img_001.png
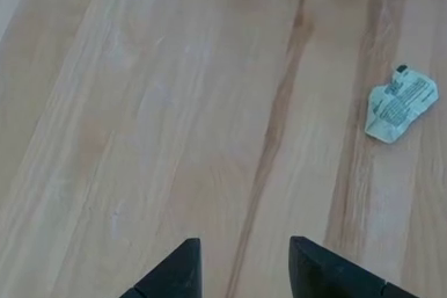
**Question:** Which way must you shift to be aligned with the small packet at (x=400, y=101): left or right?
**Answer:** right

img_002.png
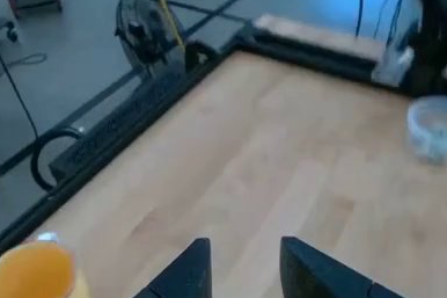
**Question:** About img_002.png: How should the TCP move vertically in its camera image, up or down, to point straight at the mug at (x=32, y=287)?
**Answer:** down

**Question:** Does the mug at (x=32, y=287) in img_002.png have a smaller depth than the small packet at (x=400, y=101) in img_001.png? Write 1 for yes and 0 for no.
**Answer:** 0

